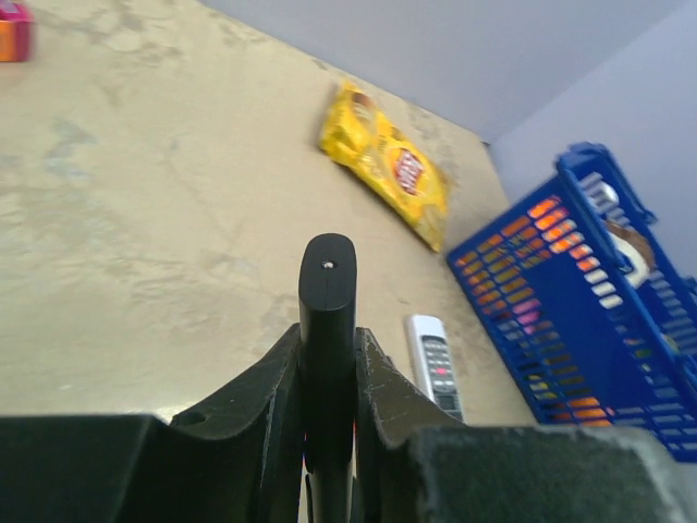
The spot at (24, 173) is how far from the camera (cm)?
30.5 cm, roughly.
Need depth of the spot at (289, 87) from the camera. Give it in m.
Close to 0.554 m.
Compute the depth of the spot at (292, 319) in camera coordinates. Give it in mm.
It's about 400 mm away.
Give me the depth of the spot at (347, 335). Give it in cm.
10.0 cm, roughly.
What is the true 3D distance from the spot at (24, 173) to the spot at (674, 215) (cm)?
~86.7 cm
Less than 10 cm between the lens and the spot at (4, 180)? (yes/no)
no
